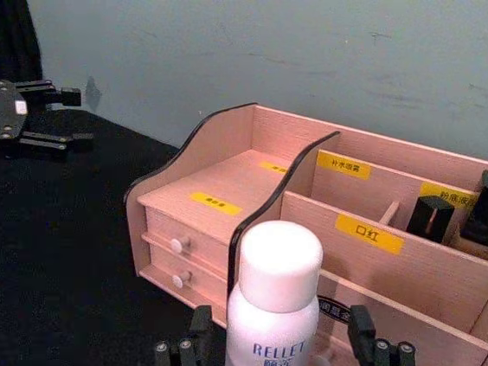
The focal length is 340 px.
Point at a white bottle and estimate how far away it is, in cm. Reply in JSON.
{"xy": [273, 306], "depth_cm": 14.0}
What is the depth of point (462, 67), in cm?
33.4
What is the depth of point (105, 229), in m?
0.390
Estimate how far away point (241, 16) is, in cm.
45.8
